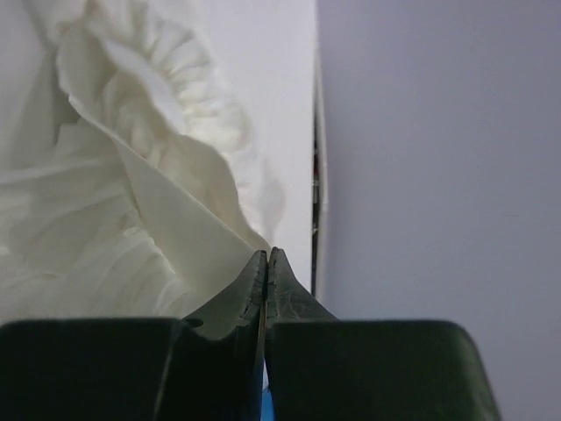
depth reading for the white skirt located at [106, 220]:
25.3 centimeters
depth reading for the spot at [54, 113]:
25.4 centimeters
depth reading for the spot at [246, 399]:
6.6 centimeters
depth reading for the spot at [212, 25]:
41.9 centimeters
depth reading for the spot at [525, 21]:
53.4 centimeters
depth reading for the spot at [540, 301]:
52.9 centimeters
